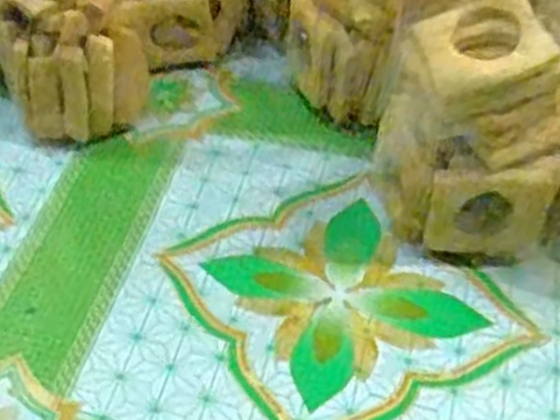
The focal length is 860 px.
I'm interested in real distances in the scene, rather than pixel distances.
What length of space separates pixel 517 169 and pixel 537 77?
52mm

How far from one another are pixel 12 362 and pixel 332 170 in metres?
0.230

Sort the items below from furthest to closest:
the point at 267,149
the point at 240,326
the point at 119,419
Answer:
the point at 267,149, the point at 240,326, the point at 119,419

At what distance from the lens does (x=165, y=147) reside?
549 mm

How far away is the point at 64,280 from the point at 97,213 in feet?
0.176

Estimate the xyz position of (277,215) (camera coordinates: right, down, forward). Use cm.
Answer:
(-0.2, 0.3, 51.6)

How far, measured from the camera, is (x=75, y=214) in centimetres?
50.2

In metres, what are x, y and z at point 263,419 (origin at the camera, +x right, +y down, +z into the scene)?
(-0.008, 0.100, 0.415)

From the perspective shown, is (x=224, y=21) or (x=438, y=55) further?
(x=224, y=21)

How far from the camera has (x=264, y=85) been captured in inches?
23.61

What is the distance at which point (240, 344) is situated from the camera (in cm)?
44.6

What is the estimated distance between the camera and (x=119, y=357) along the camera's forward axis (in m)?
0.434

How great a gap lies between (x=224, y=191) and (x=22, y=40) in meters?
0.155

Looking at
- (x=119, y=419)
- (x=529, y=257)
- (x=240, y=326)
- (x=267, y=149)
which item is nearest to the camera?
(x=119, y=419)

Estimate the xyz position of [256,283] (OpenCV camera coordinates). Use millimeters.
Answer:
(-13, 40, 475)

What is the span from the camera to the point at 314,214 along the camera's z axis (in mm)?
518

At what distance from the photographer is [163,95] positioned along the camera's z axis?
23.09 inches

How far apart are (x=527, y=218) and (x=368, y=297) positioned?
0.303 ft

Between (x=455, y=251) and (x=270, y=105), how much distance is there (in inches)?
6.61

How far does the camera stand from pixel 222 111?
58.3 cm

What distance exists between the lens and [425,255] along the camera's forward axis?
0.496 meters

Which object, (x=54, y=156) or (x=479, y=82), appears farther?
(x=54, y=156)

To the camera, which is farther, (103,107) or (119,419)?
(103,107)
